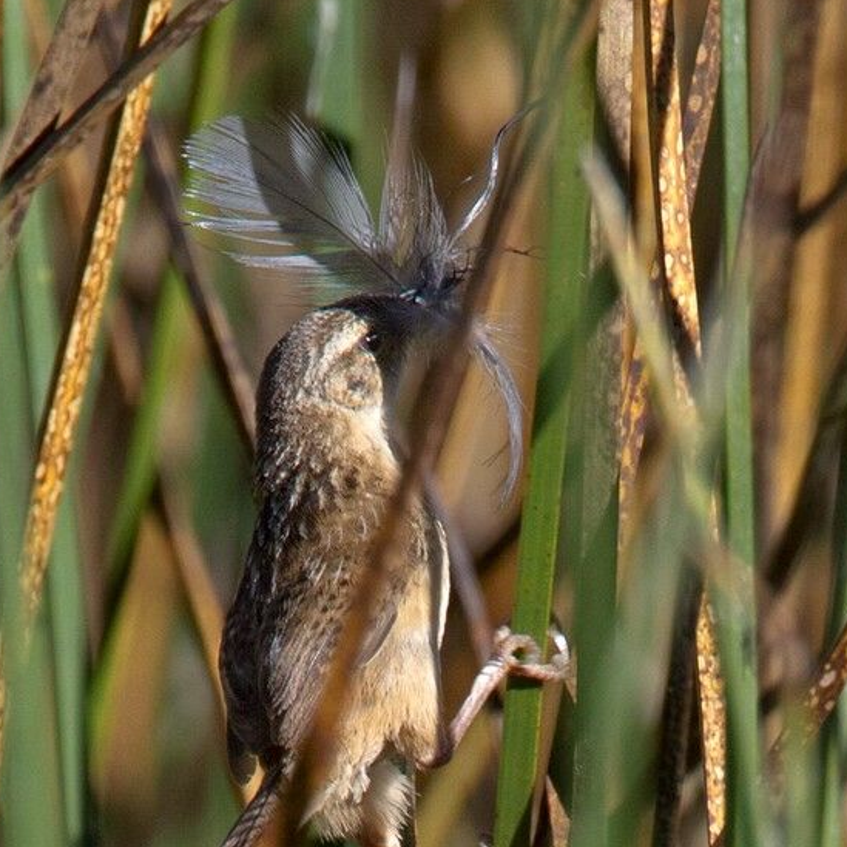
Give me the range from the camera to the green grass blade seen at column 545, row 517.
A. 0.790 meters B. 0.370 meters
B. 0.370 meters
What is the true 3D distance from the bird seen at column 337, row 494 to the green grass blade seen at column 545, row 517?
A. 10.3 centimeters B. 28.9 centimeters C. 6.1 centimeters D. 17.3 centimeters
A. 10.3 centimeters
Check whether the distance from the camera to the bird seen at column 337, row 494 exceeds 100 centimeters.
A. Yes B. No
B. No
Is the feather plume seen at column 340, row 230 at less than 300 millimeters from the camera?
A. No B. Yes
A. No
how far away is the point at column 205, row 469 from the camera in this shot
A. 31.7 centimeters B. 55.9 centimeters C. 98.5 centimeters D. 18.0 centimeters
B. 55.9 centimeters
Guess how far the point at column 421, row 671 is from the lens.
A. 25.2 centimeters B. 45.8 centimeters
B. 45.8 centimeters
